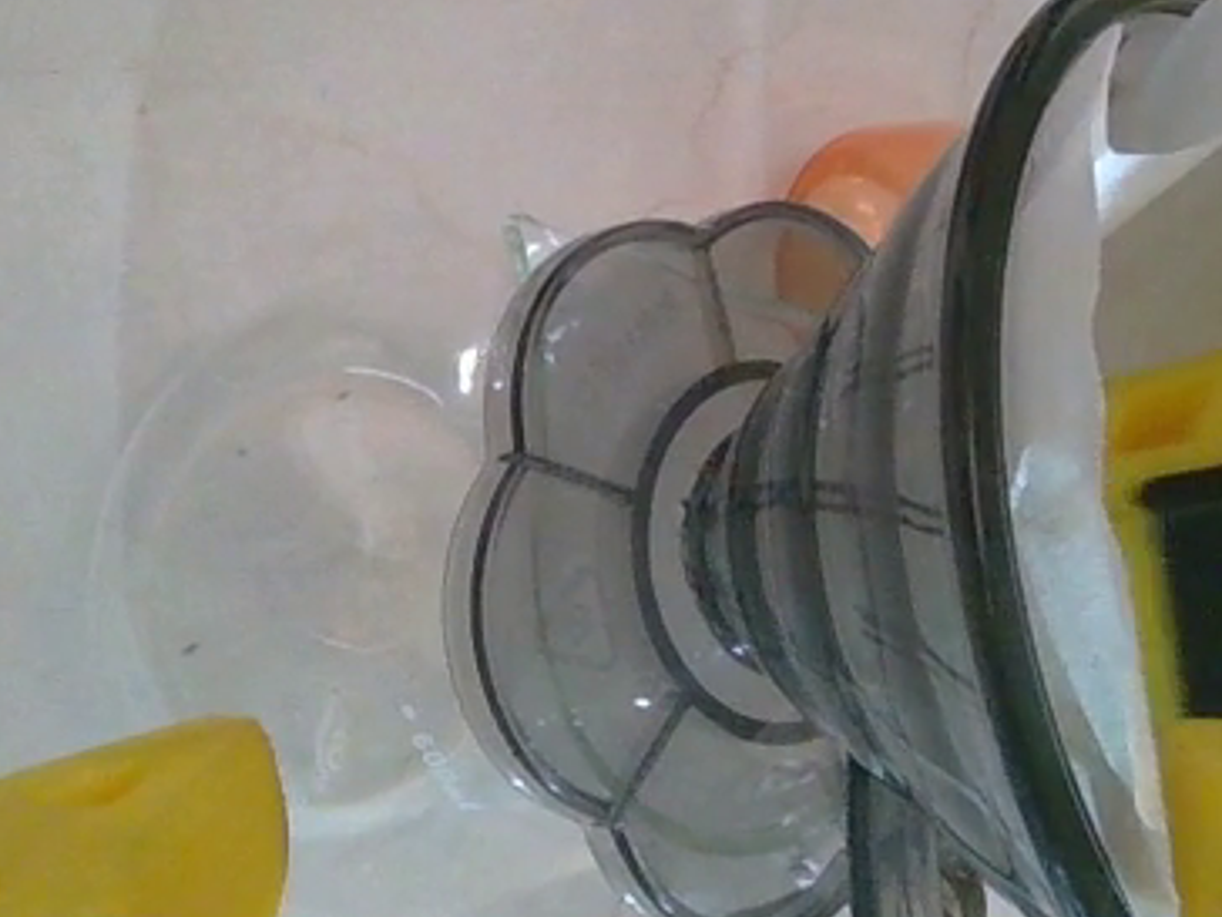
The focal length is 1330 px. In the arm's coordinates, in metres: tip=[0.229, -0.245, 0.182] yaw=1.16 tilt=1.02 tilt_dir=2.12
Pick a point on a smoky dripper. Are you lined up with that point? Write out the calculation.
Smoky dripper: at (961, 596)
Going straight down, the gripper lands at: (5, 762)
Gap right in the picture ≈ 0.010 m
Gap up in the picture ≈ 0.013 m
Picture right, in the arm's axes = (cos(yaw), sin(yaw)) = (cos(1.16), sin(1.16)) = (0.399, 0.917)
Picture up, in the arm's axes = (-sin(yaw), cos(yaw)) = (-0.917, 0.399)
Move = gap right × picture right + gap up × picture up = 0.010 × (0.399, 0.917) + 0.013 × (-0.917, 0.399) = (-0.008, 0.014) m
Goal = tip + move = (0.229, -0.245) + (-0.008, 0.014) = (0.221, -0.231) m
Length of the move = √((-0.008)² + 0.014²) = 0.016 m
Lined up (within 0.02 m)? 0.016 < 0.02, so yes
